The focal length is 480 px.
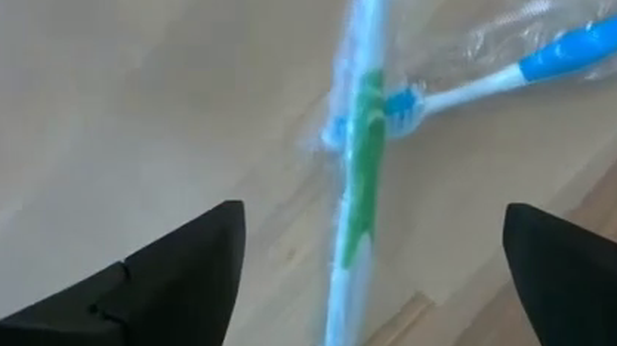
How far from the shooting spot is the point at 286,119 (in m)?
0.150

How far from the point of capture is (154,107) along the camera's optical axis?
0.146 m

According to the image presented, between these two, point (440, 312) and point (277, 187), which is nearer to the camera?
point (277, 187)

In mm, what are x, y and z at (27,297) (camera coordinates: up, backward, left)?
(-41, -166, 93)

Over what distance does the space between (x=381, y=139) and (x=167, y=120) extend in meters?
0.065

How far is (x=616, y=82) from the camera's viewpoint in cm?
15.2

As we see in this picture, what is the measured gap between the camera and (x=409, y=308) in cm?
17.8

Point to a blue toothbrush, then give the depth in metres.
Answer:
[597, 33], 0.140 metres

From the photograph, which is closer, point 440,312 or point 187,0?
point 187,0

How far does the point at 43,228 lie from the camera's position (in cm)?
15.8

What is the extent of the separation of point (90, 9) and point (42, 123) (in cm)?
3.8

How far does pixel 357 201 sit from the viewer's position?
143 millimetres

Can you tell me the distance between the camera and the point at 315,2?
13.8cm

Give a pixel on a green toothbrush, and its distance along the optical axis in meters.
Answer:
[360,160], 0.137 meters

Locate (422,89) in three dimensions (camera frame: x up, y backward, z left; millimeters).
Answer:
(26, -146, -36)

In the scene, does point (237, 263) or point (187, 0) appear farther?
point (187, 0)

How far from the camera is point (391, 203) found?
162mm

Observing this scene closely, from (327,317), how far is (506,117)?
3.70 inches

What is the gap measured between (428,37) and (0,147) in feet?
0.438
